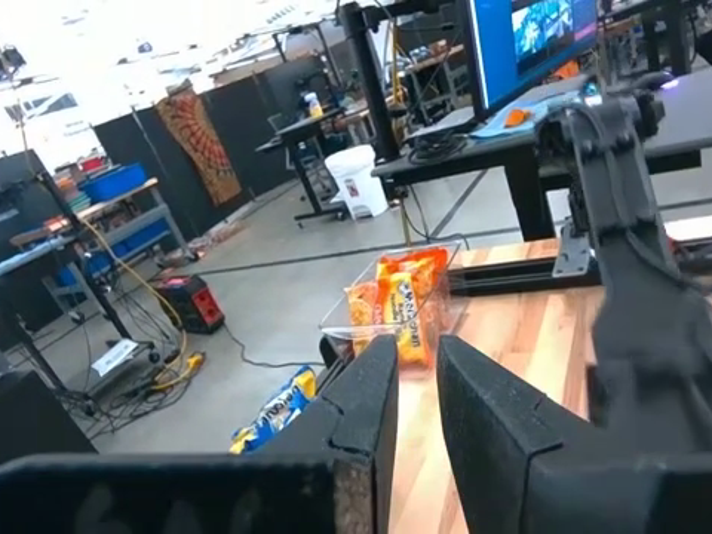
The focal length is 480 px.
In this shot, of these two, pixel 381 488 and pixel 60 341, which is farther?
pixel 60 341

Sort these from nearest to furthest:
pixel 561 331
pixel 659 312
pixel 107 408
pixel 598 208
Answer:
pixel 659 312 < pixel 598 208 < pixel 561 331 < pixel 107 408

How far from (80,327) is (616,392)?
463.4 cm

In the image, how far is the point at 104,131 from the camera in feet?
17.315

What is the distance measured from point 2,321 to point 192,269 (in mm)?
2172

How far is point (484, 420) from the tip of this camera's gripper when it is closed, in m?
0.038

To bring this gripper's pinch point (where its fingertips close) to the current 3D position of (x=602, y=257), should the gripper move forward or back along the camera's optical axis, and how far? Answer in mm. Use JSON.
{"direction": "forward", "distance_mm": 198}

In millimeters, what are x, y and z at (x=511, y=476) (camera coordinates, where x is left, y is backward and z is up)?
(-21, -62, -28)

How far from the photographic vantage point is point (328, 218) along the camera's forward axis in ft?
16.785

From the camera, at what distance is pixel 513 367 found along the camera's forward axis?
1.996ft

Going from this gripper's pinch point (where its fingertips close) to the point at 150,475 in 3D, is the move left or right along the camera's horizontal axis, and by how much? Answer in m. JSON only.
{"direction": "left", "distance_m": 0.029}

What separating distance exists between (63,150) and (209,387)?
11.882ft

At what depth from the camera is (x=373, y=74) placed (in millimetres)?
1237

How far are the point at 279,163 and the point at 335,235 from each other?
99.37 inches

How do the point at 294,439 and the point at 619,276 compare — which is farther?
the point at 619,276

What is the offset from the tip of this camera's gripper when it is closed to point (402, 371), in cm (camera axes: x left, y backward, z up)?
(-5.4, -58.4, -13.1)

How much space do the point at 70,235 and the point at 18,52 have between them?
110.26 inches

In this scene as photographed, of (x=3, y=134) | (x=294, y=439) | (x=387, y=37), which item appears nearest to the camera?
(x=294, y=439)

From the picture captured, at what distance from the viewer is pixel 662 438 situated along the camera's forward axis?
0.236 meters

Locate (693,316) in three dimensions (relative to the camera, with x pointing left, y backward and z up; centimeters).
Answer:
(-19.2, -26.4, -2.8)

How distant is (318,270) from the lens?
3878 mm

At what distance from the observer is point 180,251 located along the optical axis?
5.655 metres

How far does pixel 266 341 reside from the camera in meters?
3.073

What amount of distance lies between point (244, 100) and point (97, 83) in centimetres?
169.2

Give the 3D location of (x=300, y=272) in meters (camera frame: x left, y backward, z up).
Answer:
(0.455, -3.986, -0.044)

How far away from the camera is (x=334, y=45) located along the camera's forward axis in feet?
18.093

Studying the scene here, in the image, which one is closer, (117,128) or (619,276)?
(619,276)
